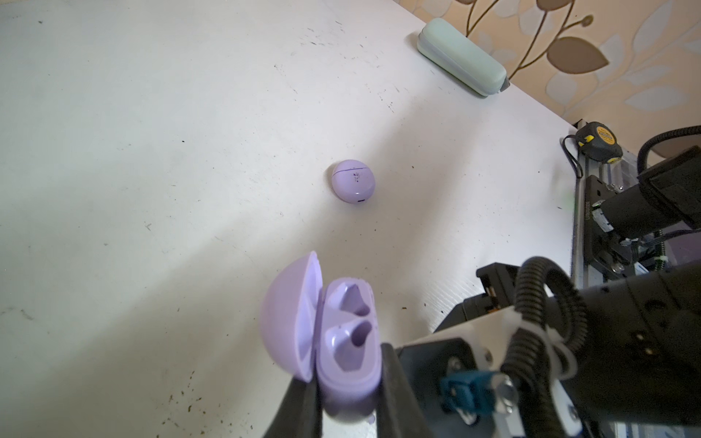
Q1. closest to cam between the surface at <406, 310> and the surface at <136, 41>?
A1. The surface at <406, 310>.

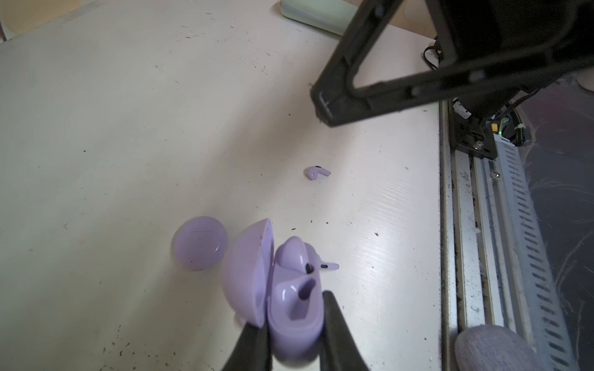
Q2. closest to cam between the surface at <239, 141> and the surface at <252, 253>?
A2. The surface at <252, 253>.

